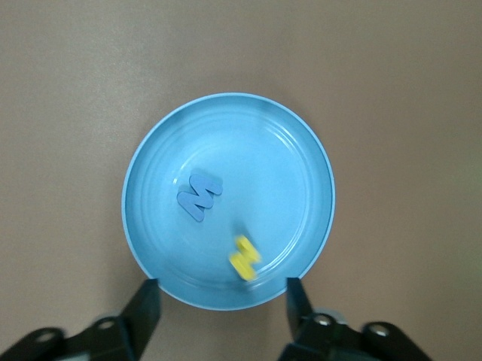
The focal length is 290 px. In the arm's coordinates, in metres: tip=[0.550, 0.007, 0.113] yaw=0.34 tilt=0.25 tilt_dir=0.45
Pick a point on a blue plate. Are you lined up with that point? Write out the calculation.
Blue plate: at (287, 172)
Spot straight below the gripper: (199, 234)
Gap right in the image ~ 0.090 m
Gap up in the image ~ 0.057 m
Image right, in the arm's axes = (cos(yaw), sin(yaw)) = (cos(0.34), sin(0.34)) = (0.943, 0.333)
Image up, in the arm's axes = (-sin(yaw), cos(yaw)) = (-0.333, 0.943)
Move = gap right * image right + gap up * image up = 0.090 * (0.943, 0.333) + 0.057 * (-0.333, 0.943) = (0.066, 0.084) m
Goal = tip + move = (0.550, 0.007) + (0.066, 0.084) = (0.616, 0.091) m
Distance to move = sqrt(0.066**2 + 0.084**2) = 0.107 m
Lined up (within 0.02 m)? 0.107 >= 0.02, so no
